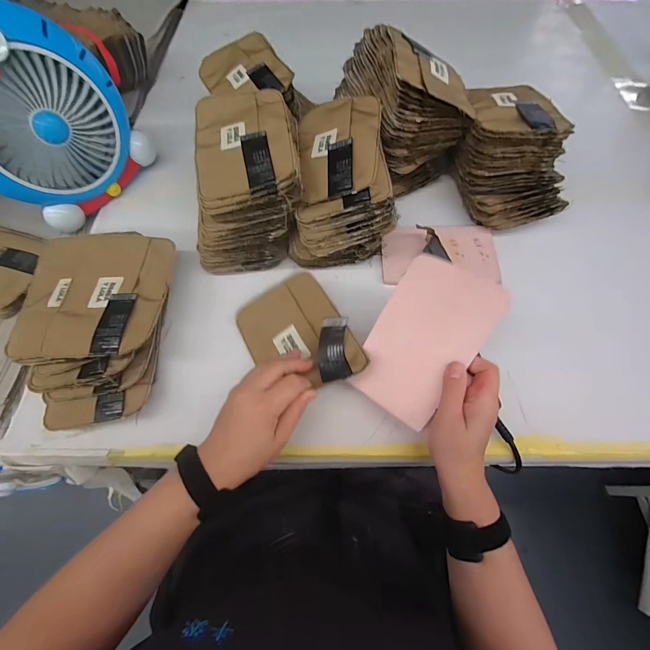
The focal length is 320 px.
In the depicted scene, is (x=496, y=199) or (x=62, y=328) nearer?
(x=62, y=328)

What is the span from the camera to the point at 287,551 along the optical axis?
406 millimetres

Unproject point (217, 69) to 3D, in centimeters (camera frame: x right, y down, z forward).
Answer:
(-20.1, -47.6, 60.0)

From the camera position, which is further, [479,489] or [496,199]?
[496,199]

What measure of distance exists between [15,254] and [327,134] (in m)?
0.539

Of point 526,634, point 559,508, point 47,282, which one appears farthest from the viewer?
point 559,508

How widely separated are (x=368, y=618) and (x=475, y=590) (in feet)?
0.362

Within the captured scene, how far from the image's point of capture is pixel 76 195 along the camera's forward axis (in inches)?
21.56

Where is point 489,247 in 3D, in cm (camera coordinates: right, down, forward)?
(26.2, -12.3, 51.4)

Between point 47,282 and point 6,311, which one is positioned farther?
point 6,311

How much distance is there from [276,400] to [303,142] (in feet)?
1.233

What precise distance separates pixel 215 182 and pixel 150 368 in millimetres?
252

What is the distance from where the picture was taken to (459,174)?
53.5 centimetres

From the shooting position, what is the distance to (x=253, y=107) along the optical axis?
0.466m

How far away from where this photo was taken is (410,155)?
0.508 meters

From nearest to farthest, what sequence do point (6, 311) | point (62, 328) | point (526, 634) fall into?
point (526, 634) < point (62, 328) < point (6, 311)

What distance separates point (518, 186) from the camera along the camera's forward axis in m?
0.487

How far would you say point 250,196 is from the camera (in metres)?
0.400

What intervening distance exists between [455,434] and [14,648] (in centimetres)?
39.4

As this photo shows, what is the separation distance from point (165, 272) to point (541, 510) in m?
1.519

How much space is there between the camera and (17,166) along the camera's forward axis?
477 mm

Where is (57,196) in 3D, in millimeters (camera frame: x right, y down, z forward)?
(-440, -212, 531)

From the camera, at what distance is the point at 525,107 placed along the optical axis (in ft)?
1.569
